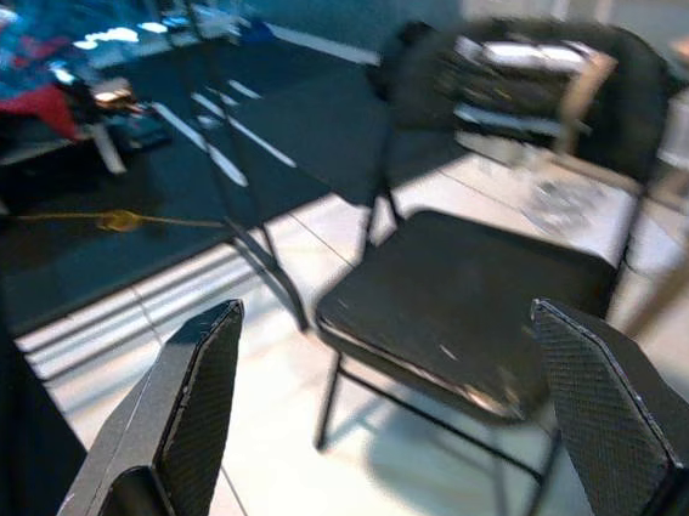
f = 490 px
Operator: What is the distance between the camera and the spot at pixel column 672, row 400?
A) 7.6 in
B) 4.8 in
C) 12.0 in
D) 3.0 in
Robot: D
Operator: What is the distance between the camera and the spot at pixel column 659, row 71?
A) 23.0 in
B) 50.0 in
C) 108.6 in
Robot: A
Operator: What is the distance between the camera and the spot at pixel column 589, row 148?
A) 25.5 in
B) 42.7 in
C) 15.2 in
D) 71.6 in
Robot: A
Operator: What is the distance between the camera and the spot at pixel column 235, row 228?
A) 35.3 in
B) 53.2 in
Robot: B
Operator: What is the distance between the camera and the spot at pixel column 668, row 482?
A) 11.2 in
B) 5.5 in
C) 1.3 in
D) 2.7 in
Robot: D
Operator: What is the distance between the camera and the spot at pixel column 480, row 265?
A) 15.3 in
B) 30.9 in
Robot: B
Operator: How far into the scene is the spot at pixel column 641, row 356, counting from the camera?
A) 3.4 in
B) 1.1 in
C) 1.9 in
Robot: A
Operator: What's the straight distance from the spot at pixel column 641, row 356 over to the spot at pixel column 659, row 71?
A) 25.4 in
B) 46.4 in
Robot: A
